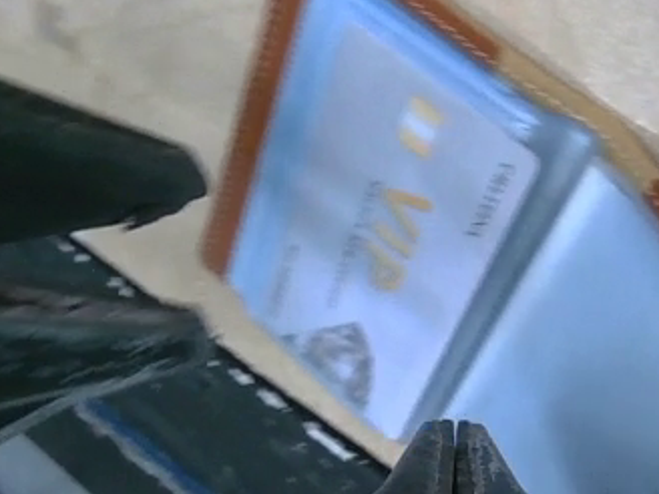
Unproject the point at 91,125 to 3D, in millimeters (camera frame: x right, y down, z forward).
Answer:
(-41, -21, 150)

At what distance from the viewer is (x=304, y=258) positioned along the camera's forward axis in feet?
0.655

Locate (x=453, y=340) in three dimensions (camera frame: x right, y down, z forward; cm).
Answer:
(2.8, 2.1, 17.5)

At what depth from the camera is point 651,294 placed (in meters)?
0.129

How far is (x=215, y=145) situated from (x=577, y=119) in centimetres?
11.2

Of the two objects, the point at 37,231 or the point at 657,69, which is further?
the point at 37,231

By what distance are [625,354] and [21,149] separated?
0.111 metres

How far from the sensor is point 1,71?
0.292 m

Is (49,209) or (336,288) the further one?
(336,288)

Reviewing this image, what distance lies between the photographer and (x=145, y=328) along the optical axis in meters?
0.137

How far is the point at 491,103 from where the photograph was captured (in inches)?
6.07

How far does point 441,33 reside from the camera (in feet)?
0.530

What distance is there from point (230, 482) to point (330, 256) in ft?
0.379

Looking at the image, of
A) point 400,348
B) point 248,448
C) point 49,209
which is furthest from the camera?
point 248,448

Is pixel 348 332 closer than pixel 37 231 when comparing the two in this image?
No

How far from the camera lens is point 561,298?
148mm

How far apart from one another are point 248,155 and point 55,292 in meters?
0.082

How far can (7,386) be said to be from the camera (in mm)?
144

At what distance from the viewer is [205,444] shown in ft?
0.898

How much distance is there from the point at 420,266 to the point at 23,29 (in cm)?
16.7

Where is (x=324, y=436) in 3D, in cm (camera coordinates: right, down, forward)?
(-0.2, 5.6, 23.3)

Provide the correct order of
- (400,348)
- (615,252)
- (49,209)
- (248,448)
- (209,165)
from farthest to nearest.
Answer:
(248,448) > (209,165) > (400,348) > (49,209) > (615,252)

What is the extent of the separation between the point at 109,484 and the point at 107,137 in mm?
210
